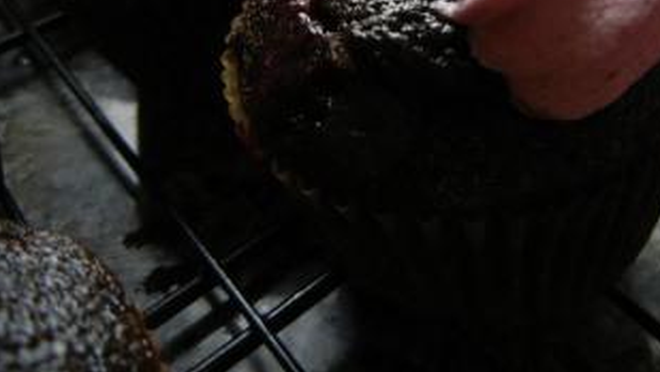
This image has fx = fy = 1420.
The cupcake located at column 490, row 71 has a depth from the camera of 198 millimeters.
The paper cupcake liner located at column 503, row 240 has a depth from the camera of 207 millimeters.
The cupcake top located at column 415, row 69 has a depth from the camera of 201 millimeters.
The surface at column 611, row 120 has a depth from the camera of 203 millimeters.
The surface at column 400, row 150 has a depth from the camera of 203 millimeters.
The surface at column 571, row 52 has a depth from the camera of 189 millimeters.
